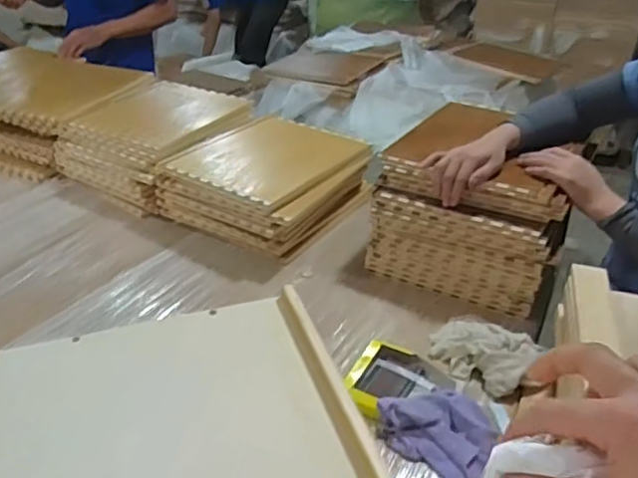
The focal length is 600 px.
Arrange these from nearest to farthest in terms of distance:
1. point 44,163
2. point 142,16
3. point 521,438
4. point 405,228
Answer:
point 521,438 < point 405,228 < point 44,163 < point 142,16

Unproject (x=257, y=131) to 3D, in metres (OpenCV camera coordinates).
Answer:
(-0.131, -0.228, 1.262)

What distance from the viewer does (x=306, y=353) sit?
1.601ft

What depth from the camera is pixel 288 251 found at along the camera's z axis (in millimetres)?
1078

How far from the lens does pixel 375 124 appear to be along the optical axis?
1.798 metres

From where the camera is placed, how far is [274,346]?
0.497 metres

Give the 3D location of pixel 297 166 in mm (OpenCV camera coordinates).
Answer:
(-47, -157, 1292)

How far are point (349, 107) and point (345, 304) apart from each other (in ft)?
3.319

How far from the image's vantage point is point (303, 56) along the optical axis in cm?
218.2

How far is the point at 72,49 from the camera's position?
1.741 m

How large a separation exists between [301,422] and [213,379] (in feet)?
0.269

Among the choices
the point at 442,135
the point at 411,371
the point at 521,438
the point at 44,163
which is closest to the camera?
the point at 521,438

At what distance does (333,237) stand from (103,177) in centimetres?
49.9

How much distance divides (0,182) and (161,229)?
436 millimetres

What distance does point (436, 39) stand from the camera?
2.324 meters

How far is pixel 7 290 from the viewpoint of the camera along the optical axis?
986mm

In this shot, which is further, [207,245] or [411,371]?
[207,245]

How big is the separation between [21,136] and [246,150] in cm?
56.1

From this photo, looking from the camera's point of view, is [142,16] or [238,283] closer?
[238,283]

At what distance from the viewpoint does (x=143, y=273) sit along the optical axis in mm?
1024

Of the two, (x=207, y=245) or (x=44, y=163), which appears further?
(x=44, y=163)

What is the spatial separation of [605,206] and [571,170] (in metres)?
0.073

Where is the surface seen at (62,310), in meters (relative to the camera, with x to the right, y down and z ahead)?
(-0.416, 0.116, 0.941)
